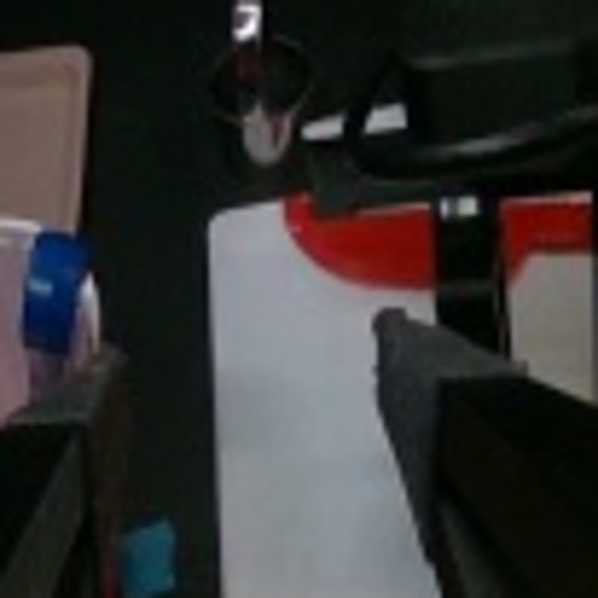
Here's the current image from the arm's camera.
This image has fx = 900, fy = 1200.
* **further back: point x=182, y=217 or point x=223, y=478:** Point x=182, y=217
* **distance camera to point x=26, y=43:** 55 centimetres
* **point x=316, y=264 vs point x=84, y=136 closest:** Point x=316, y=264
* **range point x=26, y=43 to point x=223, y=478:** 29 centimetres
